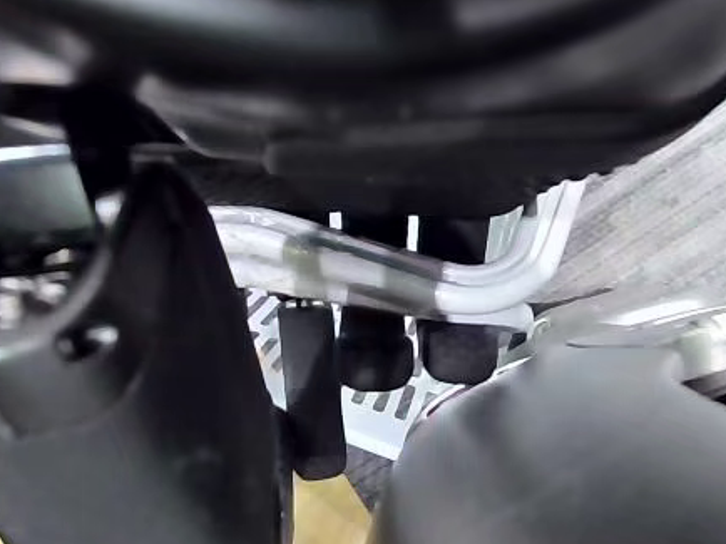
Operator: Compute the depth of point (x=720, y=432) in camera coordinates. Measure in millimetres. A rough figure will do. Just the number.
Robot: 81
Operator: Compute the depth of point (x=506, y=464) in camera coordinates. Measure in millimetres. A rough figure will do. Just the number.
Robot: 86
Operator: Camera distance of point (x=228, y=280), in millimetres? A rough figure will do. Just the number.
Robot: 68
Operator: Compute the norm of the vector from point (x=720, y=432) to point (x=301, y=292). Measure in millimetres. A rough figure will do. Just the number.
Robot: 76
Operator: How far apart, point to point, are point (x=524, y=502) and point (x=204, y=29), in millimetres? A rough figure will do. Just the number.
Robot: 75
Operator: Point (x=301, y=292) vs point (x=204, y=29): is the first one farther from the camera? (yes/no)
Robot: yes
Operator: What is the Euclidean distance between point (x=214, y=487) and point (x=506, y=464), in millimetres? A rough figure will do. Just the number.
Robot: 49
